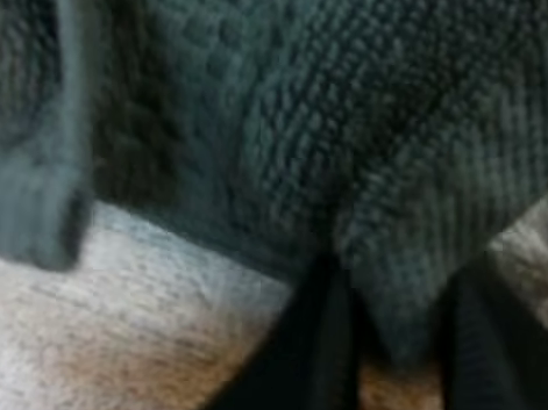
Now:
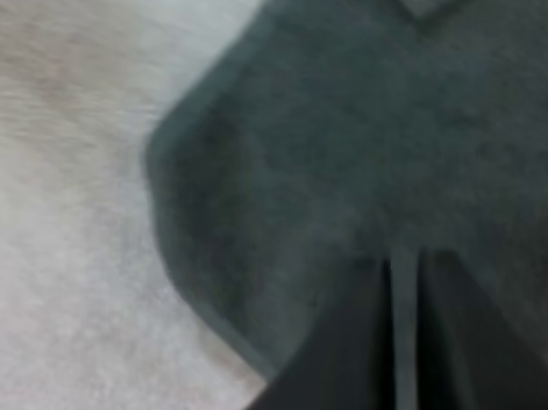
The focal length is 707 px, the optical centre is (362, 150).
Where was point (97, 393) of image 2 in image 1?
out of view
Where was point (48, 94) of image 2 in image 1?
out of view
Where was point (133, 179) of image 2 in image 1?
out of view
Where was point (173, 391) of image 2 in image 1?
out of view
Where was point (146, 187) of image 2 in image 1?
out of view
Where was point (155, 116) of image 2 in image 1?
out of view
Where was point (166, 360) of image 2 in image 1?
out of view
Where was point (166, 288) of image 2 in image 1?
out of view
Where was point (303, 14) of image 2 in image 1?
out of view
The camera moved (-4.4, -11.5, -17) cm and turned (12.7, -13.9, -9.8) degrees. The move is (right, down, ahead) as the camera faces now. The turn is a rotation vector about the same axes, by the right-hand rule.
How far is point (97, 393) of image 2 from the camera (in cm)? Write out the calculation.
Same point in image 1: out of view, so can't triangulate
Estimated depth ≈ 35.8 cm
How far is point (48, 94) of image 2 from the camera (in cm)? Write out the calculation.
Same point in image 1: out of view, so can't triangulate
Estimated depth ≈ 40.6 cm
